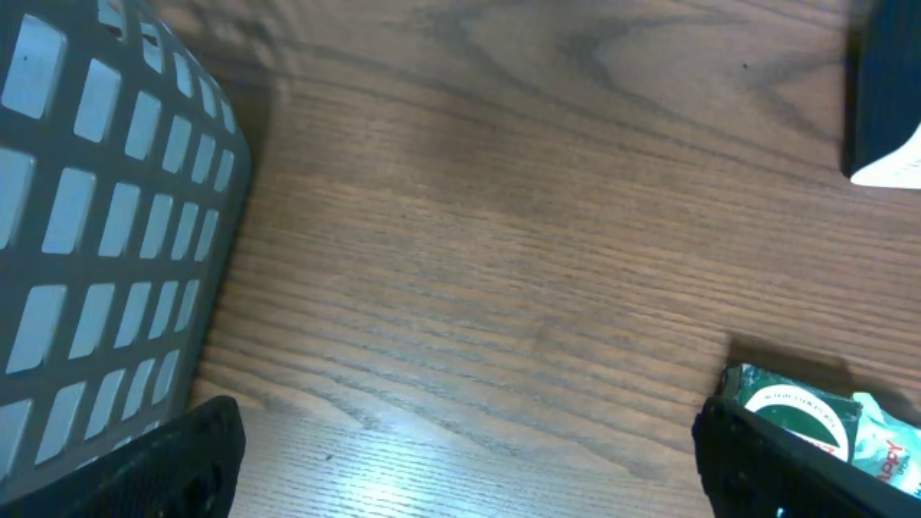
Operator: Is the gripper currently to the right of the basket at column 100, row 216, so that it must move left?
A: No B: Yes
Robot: B
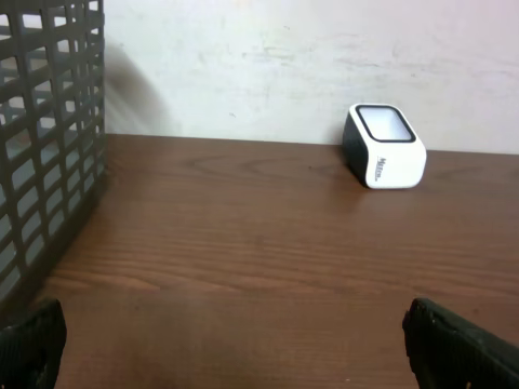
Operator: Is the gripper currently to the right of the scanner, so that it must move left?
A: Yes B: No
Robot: B
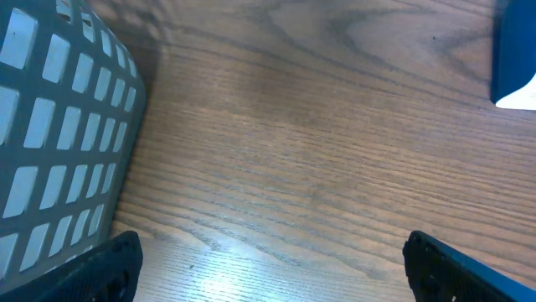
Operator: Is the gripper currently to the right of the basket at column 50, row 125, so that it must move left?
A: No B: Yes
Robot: B
